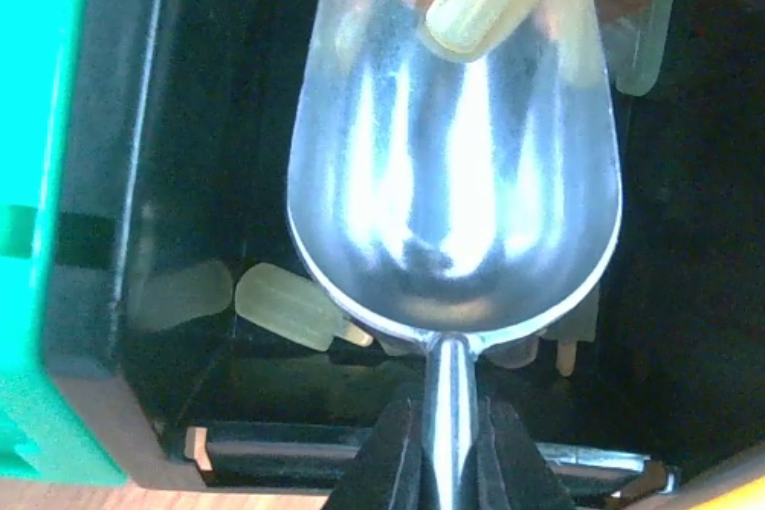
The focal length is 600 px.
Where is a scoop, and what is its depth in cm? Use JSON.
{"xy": [455, 183], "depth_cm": 10.2}
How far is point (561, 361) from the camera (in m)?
0.157
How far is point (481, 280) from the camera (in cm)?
9.6
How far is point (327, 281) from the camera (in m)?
0.091
